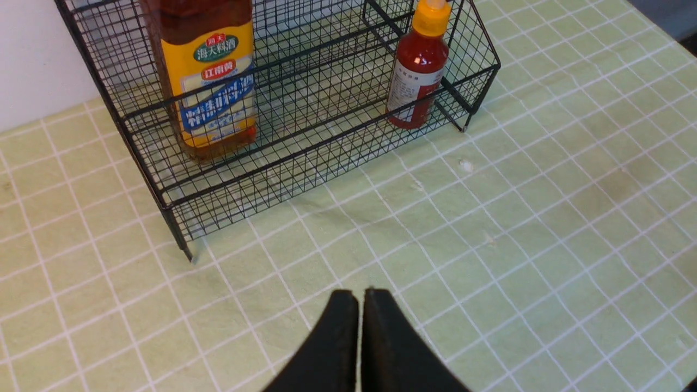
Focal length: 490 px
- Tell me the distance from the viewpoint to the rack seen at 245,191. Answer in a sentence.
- It's about 54.3 centimetres away.
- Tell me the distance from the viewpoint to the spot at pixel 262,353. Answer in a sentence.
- It's about 45.1 centimetres away.
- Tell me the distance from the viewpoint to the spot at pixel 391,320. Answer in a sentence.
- It's about 9.8 centimetres away.
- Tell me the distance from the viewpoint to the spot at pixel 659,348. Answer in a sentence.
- It's about 51.2 centimetres away.
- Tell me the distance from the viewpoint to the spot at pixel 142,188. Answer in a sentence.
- It's about 52.6 centimetres away.
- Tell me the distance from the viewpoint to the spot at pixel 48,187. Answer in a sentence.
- It's about 51.3 centimetres away.
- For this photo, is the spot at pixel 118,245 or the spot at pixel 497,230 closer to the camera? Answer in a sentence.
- It looks like the spot at pixel 118,245 is nearer.
